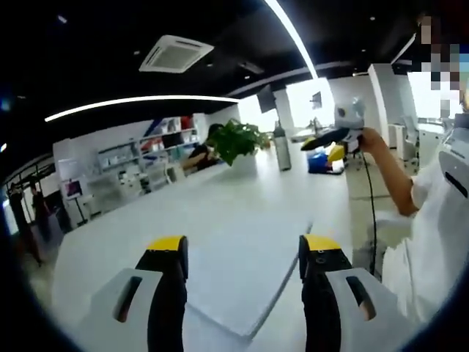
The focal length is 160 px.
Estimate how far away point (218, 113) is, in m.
6.462
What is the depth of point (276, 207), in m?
0.452
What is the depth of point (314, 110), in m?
3.043
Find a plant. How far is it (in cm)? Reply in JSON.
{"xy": [237, 138], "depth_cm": 82.7}
